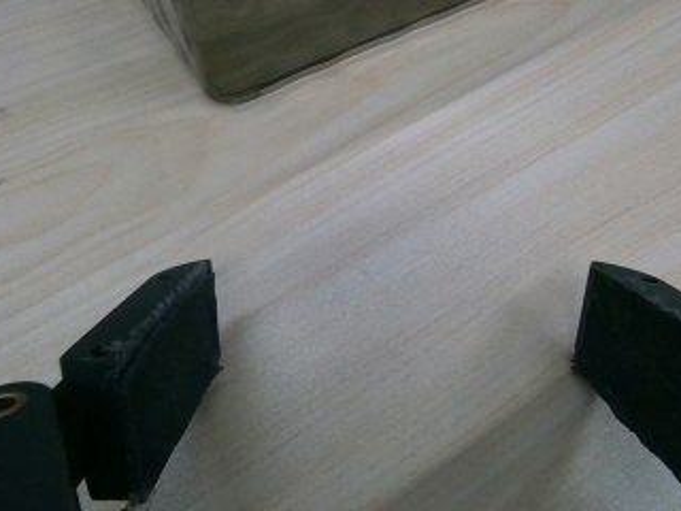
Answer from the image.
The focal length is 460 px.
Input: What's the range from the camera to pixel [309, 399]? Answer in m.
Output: 0.106
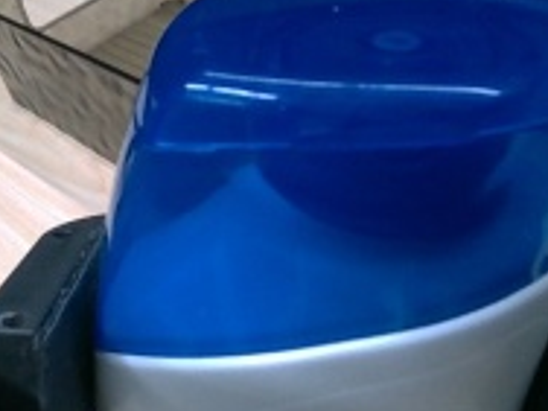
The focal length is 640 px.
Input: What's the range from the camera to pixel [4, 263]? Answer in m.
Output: 0.307
